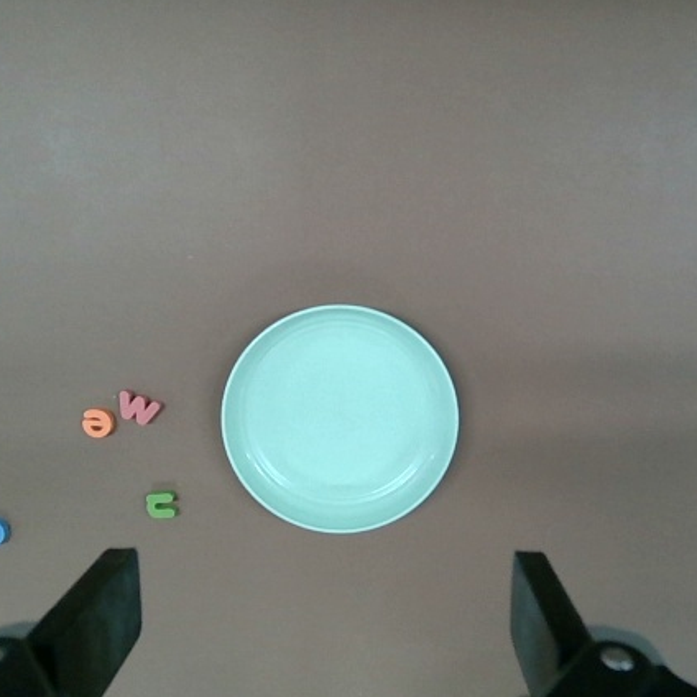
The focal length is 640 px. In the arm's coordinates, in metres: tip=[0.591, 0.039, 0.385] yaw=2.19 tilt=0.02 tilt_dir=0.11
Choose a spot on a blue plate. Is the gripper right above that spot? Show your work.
Blue plate: at (339, 418)
Spot straight below the gripper: (360, 346)
Offset right in the picture ≈ -0.019 m
Offset up in the picture ≈ -0.063 m
Picture right, in the arm's axes = (cos(yaw), sin(yaw)) = (cos(2.19), sin(2.19)) = (-0.580, 0.814)
Picture up, in the arm's axes = (-sin(yaw), cos(yaw)) = (-0.814, -0.580)
Move = offset right × picture right + offset up × picture up = -0.019 × (-0.580, 0.814) + (-0.063) × (-0.814, -0.580) = (0.062, 0.021) m
Goal = tip + move = (0.591, 0.039) + (0.062, 0.021) = (0.653, 0.060) m
Distance to move = √(0.062² + 0.021²) = 0.065 m
Lined up (within 0.02 m)? 0.065 ≥ 0.02, so no
